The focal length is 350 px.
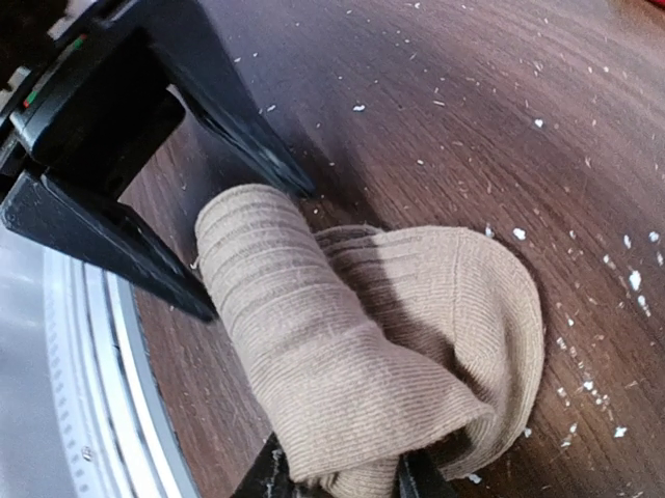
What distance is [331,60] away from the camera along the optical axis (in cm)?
15.7

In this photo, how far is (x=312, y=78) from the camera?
0.159 metres

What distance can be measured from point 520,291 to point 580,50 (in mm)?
103

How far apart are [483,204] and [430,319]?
42 mm

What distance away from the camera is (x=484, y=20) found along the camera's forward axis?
12.5 cm

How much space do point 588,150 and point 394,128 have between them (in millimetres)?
72

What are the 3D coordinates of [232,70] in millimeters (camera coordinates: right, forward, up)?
(-32, 94, 53)

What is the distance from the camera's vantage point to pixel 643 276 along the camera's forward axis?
7.7 cm

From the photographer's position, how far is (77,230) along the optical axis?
0.278 ft

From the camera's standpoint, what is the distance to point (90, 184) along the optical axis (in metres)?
0.114

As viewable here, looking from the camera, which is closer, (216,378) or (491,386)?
(491,386)

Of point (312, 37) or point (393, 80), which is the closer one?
point (393, 80)

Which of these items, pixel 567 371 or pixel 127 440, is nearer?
pixel 567 371

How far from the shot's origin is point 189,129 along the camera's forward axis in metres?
0.196

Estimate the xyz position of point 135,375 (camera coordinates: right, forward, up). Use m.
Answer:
(-0.108, 0.159, -0.069)

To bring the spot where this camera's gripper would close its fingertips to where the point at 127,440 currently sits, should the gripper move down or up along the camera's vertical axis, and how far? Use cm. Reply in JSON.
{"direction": "down", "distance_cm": 5.2}

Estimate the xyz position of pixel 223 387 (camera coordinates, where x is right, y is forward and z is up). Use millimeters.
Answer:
(-46, 131, -58)

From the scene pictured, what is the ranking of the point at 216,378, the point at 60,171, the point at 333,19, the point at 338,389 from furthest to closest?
the point at 333,19 > the point at 216,378 > the point at 60,171 > the point at 338,389

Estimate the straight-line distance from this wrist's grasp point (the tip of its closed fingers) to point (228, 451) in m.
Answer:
0.062

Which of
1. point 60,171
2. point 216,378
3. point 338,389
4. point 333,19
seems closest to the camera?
point 338,389

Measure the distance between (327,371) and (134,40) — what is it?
0.111m

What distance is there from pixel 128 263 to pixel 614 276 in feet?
0.474

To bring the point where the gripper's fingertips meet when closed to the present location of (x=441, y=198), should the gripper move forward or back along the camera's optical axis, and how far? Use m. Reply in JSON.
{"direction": "forward", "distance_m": 0.022}

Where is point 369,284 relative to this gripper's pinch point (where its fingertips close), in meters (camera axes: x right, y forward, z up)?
(0.008, 0.010, 0.044)

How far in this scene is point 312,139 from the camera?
0.146 meters

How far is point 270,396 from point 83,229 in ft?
0.238

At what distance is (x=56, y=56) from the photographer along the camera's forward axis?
7.7cm
